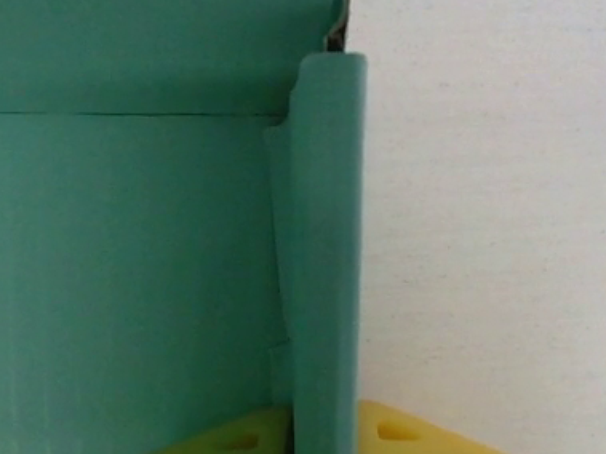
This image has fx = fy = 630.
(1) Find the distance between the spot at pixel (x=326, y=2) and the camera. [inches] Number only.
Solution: 3.5
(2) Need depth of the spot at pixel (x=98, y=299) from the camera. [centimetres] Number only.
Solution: 9.2
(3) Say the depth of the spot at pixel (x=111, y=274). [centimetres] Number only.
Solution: 9.2
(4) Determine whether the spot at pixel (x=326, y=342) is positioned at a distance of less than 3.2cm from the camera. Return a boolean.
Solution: False
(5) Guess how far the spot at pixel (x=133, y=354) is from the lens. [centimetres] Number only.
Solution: 9.3
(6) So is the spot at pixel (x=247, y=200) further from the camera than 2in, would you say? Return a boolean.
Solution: True
